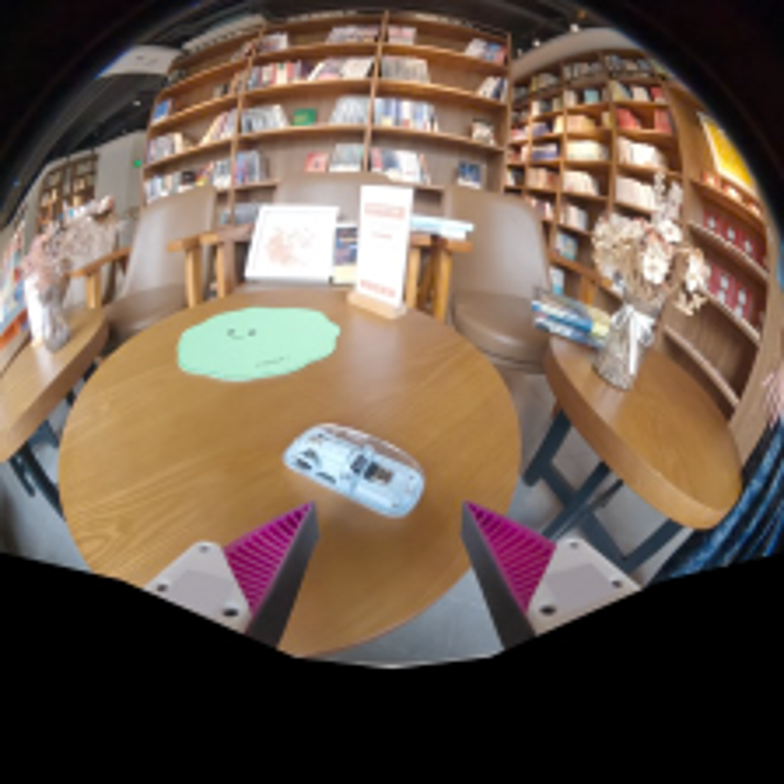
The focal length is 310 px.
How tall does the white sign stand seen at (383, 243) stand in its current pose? approximately 0.200 m
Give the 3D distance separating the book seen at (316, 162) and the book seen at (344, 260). approximately 1.386 m
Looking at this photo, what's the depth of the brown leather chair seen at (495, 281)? approximately 1.075 m
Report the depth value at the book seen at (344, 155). approximately 1.450 m
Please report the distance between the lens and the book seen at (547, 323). approximately 0.545 m
